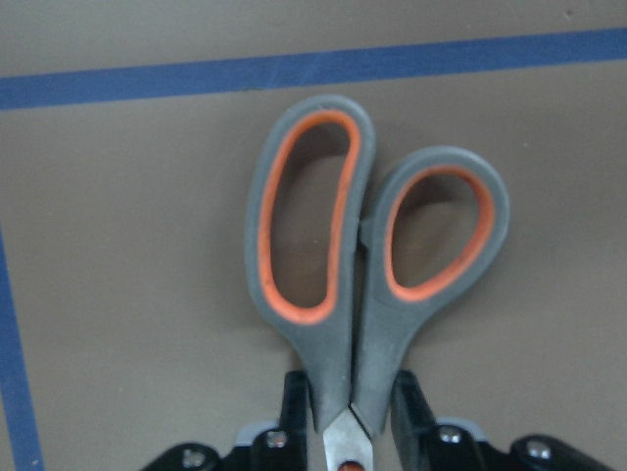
straight-line distance the point at (70, 433) to the point at (49, 126) (centimetres): 10.2
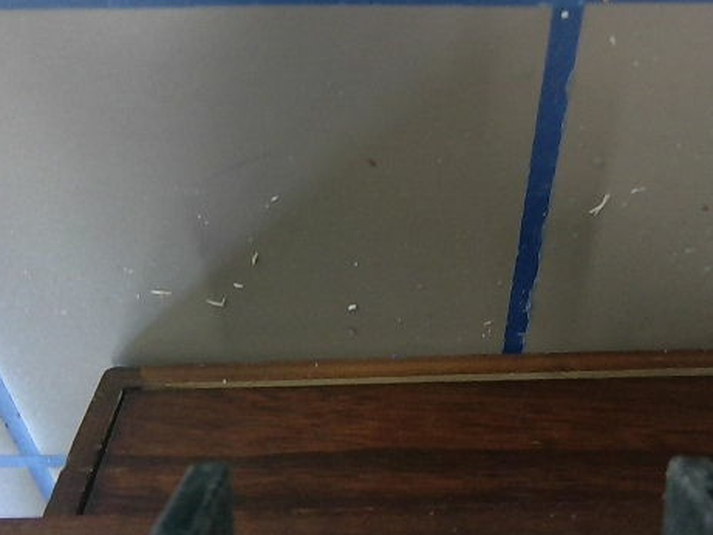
straight-line distance the point at (8, 376) to the point at (650, 402) (centimetres): 28.7
